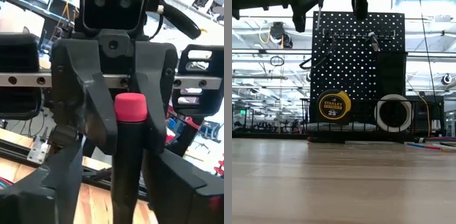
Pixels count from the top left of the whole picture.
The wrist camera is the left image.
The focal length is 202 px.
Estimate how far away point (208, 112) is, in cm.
17.0
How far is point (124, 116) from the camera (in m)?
0.09
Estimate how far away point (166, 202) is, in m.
0.08
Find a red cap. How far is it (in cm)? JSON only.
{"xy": [130, 107], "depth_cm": 8.4}
